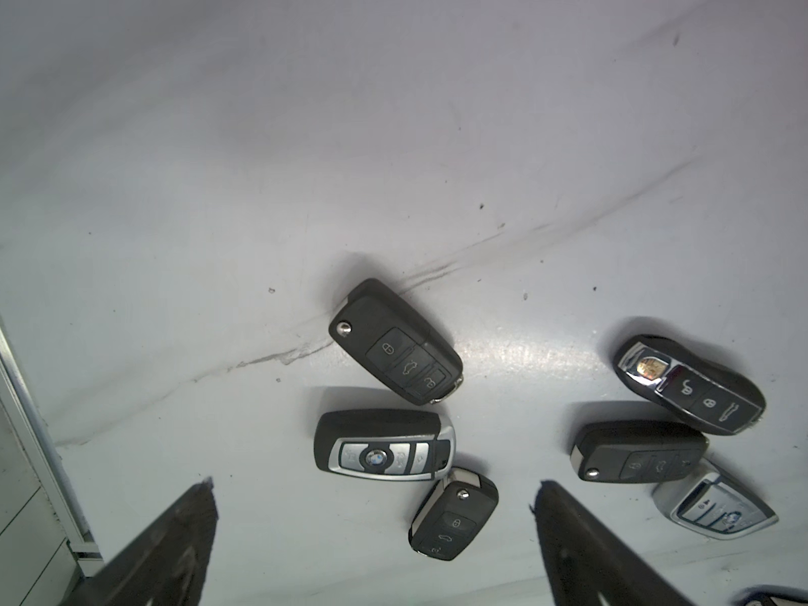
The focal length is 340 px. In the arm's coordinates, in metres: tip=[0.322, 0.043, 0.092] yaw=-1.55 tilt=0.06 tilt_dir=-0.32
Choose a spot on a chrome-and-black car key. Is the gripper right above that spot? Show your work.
Chrome-and-black car key: at (622, 451)
Spot straight below the gripper: (361, 360)
Offset right in the image ~ 0.134 m
Offset up in the image ~ -0.053 m
Image right, in the arm's axes = (cos(yaw), sin(yaw)) = (cos(-1.55), sin(-1.55)) = (0.021, -1.000)
Image up, in the arm's axes = (-sin(yaw), cos(yaw)) = (1.000, 0.021)
Move = offset right * image right + offset up * image up = 0.134 * (0.021, -1.000) + (-0.053) * (1.000, 0.021) = (-0.050, -0.135) m
Goal = tip + move = (0.322, 0.043) + (-0.050, -0.135) = (0.272, -0.092) m
Length of the move = sqrt((-0.050)**2 + (-0.135)**2) = 0.144 m
Lined up (within 0.02 m)? 0.144 >= 0.02, so no
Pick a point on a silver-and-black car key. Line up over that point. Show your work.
Silver-and-black car key: at (457, 508)
Spot straight below the gripper: (361, 360)
Offset right in the image ~ 0.053 m
Offset up in the image ~ -0.095 m
Image right, in the arm's axes = (cos(yaw), sin(yaw)) = (cos(-1.55), sin(-1.55)) = (0.021, -1.000)
Image up, in the arm's axes = (-sin(yaw), cos(yaw)) = (1.000, 0.021)
Move = offset right * image right + offset up * image up = 0.053 * (0.021, -1.000) + (-0.095) * (1.000, 0.021) = (-0.094, -0.055) m
Goal = tip + move = (0.322, 0.043) + (-0.094, -0.055) = (0.228, -0.012) m
Length of the move = sqrt((-0.094)**2 + (-0.055)**2) = 0.109 m
Lined up to begin with (within 0.02 m)? 0.109 >= 0.02, so no
